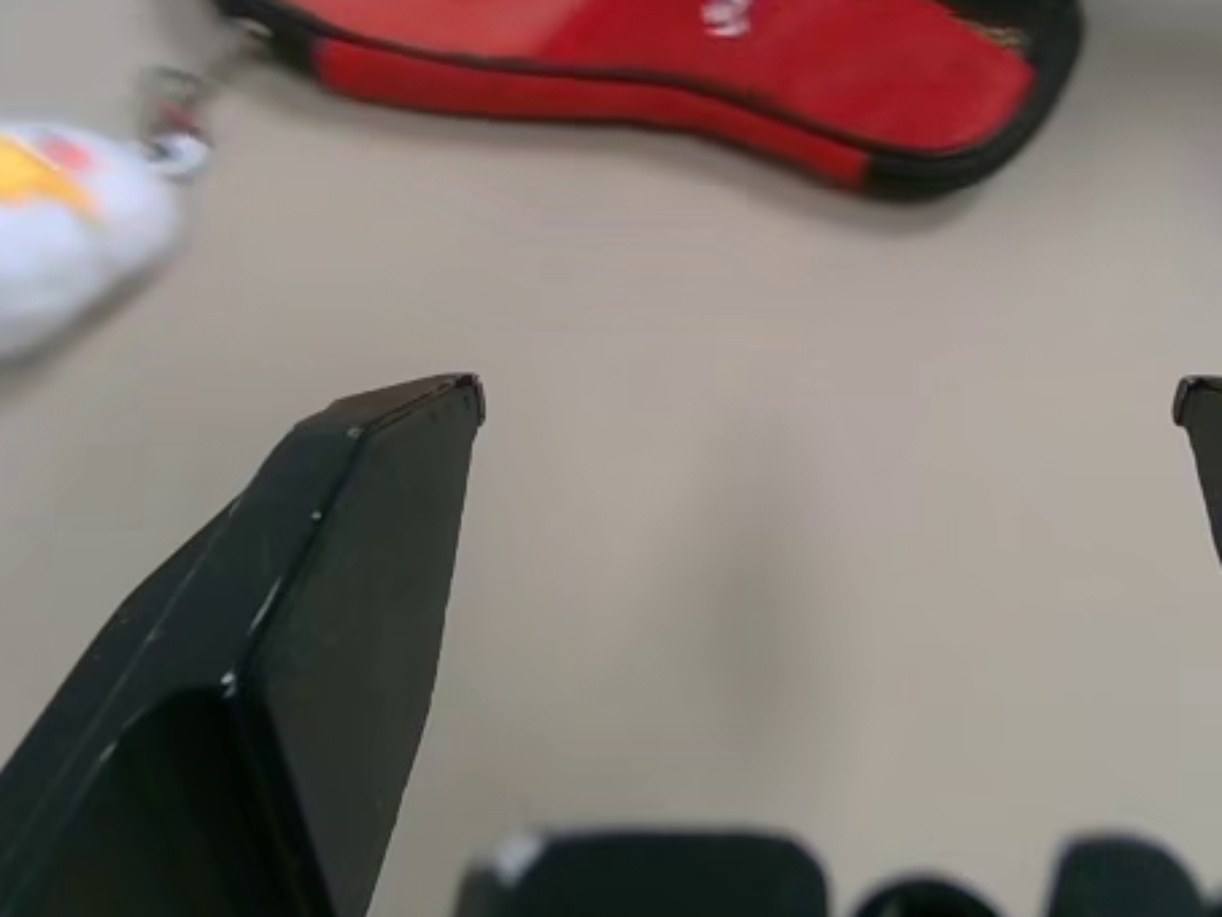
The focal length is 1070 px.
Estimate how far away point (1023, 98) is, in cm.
27.1
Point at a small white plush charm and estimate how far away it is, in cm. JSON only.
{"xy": [20, 222], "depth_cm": 19.8}
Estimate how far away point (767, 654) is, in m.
0.180
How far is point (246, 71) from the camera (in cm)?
27.4
